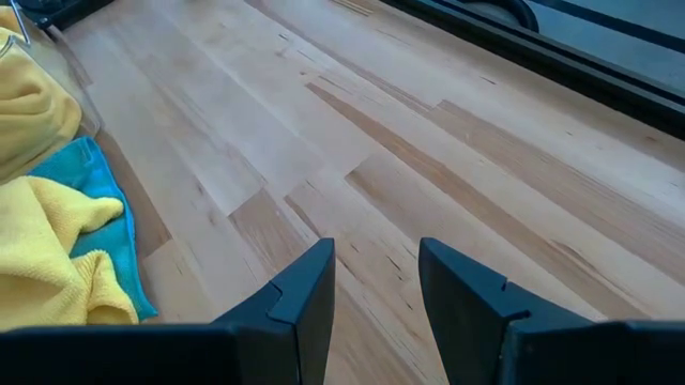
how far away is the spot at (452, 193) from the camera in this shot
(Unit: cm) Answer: 25.7 centimetres
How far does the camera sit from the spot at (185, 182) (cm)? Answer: 31.3 centimetres
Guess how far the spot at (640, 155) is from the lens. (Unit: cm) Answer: 24.4 centimetres
